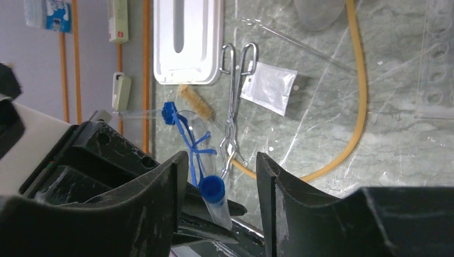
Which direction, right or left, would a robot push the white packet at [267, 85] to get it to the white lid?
Left.
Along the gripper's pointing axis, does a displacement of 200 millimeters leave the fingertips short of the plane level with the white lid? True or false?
True.
